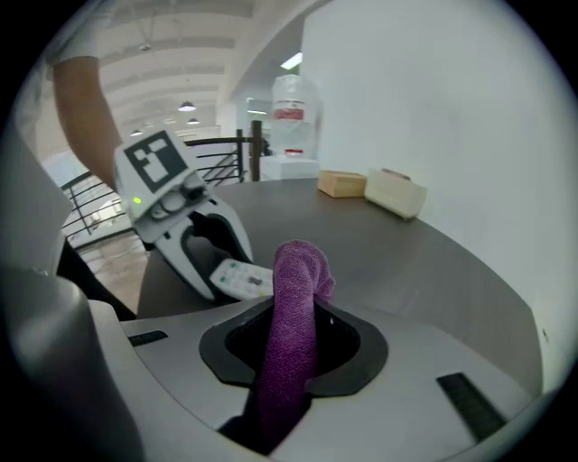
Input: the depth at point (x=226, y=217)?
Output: 17.5 cm.
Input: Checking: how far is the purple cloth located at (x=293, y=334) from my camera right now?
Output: 7.6 cm.
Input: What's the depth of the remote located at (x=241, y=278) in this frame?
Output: 15.8 cm.
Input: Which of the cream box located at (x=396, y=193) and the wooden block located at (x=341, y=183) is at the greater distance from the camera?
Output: The wooden block.
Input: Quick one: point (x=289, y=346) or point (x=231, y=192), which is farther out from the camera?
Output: Point (x=231, y=192).
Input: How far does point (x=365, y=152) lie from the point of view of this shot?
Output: 55.1 cm.
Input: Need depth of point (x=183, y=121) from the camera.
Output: 286.0 cm.
